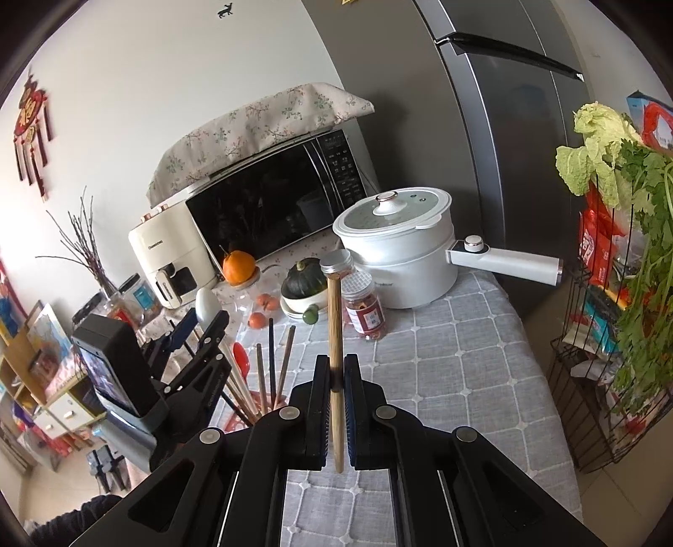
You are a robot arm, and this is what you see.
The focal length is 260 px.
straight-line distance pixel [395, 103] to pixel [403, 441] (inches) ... 31
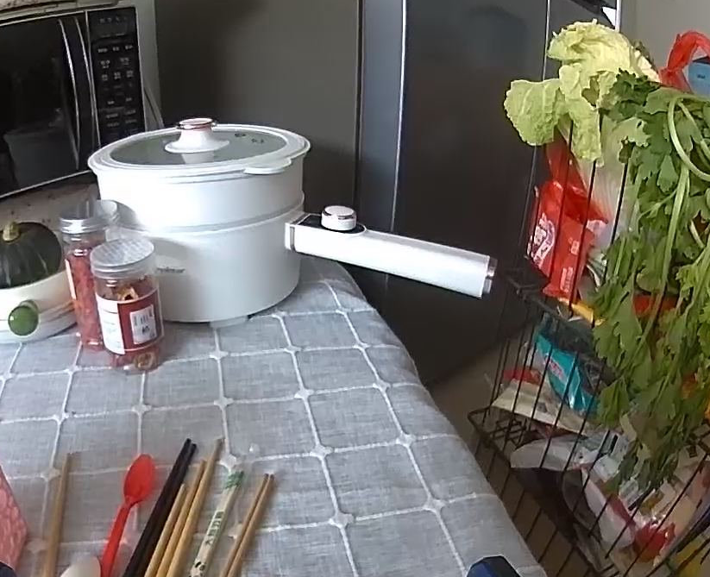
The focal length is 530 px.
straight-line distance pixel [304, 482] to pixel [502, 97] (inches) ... 27
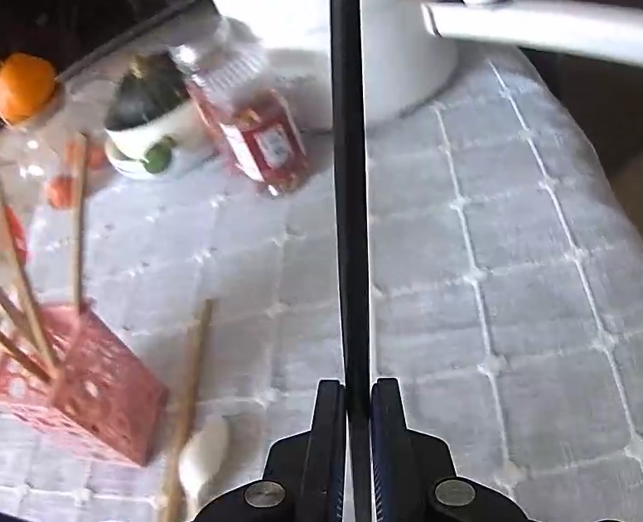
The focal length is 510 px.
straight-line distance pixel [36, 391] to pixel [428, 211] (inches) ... 12
